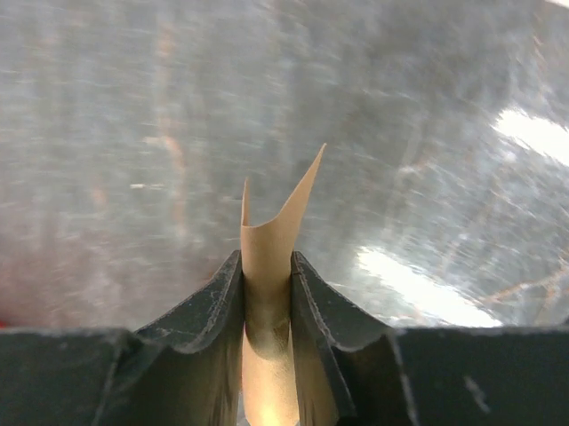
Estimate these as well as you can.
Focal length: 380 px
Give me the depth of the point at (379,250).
26.8 cm
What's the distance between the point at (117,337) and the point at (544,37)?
24.6 cm
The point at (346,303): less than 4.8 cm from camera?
No
